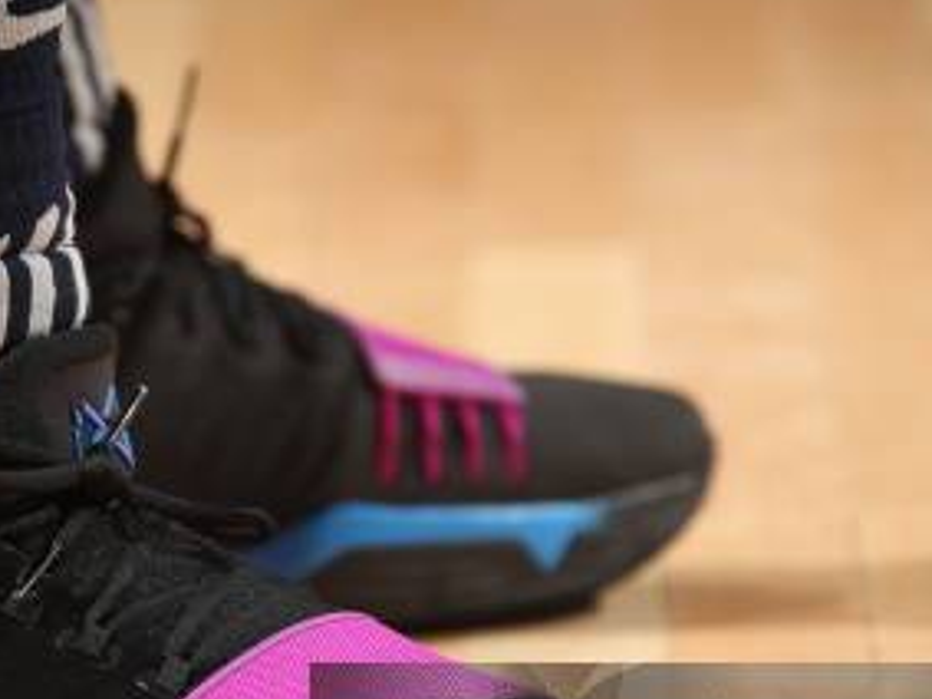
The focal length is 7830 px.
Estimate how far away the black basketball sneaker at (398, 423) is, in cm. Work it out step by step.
Edge pixels: (82, 187), (693, 519)
Physical size across the line of sight ≈ 18.1 cm
Size in the image = √((693 - 82)² + (519 - 187)²) = 695 px
Distance from the camera = focal length × physical size / size in the image = 7830 × 18.1 / 695 = 203.9 cm
